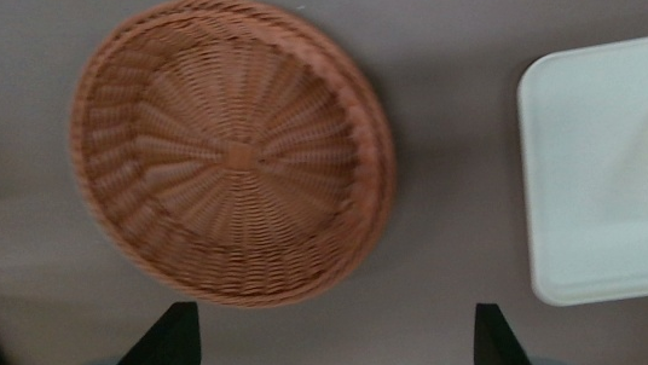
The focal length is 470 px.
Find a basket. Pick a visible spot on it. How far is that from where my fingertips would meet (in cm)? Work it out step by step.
Where the fingertips would meet: pixel (340, 310), depth ≈ 16.3 cm
Basket: pixel (233, 148), depth ≈ 45.4 cm
Ahead = object depth − fingertip depth = 45.4 − 16.3 = 29.1 cm
Right of the fingertips ≈ -12.5 cm
Down from the fingertips ≈ -6.4 cm
Straight-line distance = √(ahead² + right² + down²) = √(29.1² + (-12.5)² + (-6.4)²) = 32.3 cm
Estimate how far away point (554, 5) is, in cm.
41.0
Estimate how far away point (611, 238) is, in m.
0.480
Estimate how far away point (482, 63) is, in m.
0.430
